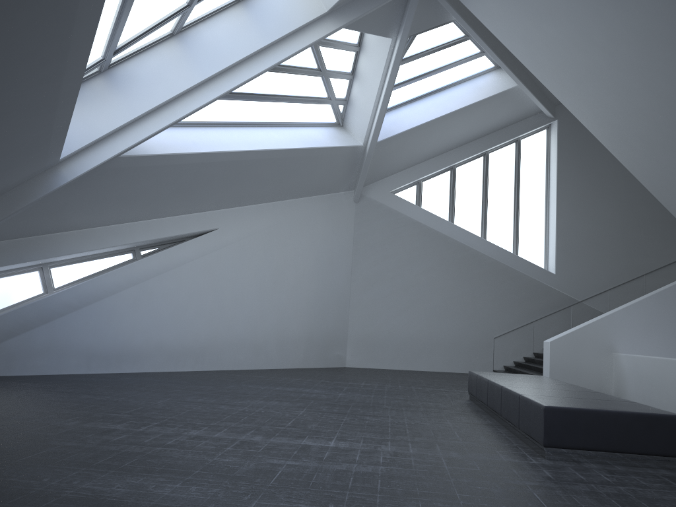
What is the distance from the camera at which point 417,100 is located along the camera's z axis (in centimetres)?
1956

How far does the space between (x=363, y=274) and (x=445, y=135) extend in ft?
18.2

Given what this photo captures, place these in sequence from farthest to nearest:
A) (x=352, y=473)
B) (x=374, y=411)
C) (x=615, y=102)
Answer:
(x=615, y=102) → (x=374, y=411) → (x=352, y=473)

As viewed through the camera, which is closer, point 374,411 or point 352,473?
point 352,473

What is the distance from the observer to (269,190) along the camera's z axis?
1648 centimetres

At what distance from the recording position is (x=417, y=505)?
14.2 feet

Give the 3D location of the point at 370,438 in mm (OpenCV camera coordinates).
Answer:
(376, 2175, 6877)

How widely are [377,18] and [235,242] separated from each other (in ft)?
22.1

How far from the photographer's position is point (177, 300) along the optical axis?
1403 centimetres

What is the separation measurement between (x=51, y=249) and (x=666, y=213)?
70.0 feet

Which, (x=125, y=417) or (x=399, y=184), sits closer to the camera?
(x=125, y=417)

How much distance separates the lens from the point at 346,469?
17.4 ft

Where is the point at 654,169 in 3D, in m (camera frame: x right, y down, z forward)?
(7.52, -2.00, 13.90)

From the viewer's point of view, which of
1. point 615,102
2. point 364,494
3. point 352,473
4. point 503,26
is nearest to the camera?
point 364,494

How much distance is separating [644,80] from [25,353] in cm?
1254

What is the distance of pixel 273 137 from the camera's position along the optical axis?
51.6 feet

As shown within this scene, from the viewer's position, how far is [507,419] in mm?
8108

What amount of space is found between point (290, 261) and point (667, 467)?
1238cm

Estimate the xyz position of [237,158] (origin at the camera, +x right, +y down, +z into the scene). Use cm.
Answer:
(-247, -234, 1447)

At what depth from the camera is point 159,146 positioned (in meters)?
12.7

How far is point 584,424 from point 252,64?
30.8 ft

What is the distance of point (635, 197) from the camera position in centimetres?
2235

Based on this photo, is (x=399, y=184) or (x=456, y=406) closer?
(x=456, y=406)
